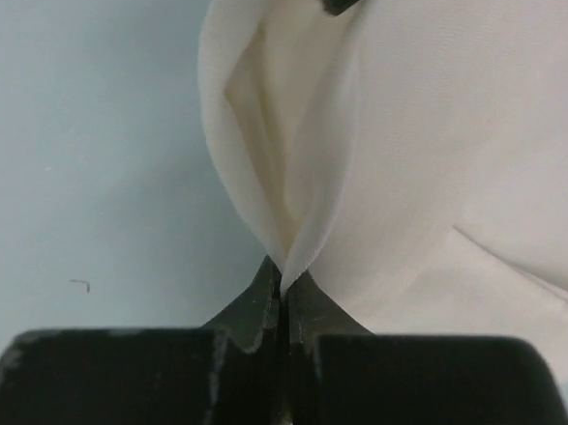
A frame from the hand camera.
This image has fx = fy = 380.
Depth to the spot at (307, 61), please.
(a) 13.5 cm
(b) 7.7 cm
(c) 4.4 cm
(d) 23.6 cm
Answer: (a) 13.5 cm
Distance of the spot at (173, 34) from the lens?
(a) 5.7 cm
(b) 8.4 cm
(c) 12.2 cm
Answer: (c) 12.2 cm
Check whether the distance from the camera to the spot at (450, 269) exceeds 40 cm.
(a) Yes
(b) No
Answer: (b) No
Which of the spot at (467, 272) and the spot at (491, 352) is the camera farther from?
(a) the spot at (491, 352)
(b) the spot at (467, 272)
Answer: (b) the spot at (467, 272)
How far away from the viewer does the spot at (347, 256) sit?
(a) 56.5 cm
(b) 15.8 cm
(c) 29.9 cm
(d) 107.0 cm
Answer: (b) 15.8 cm
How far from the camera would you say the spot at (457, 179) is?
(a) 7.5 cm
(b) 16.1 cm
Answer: (b) 16.1 cm
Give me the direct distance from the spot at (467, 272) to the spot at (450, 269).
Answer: 0.9 cm
